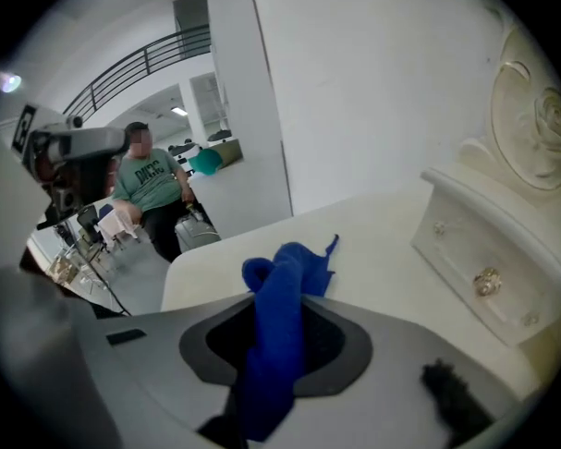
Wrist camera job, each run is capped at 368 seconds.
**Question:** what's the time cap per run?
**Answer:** Each run is capped at 368 seconds.

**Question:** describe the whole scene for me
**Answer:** A gripper is at a white table with a blue cloth between its jaws, and a white drawer unit with a knob sits on the right. In the background on the left, a person in a green T-shirt is sitting in a large room with a curved railing above.

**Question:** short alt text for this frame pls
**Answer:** Gripper with blue cloth at a white table

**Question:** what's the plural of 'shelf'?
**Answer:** Shelves

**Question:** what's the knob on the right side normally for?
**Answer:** Pulling the drawer open

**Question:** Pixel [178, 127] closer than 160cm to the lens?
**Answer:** No.

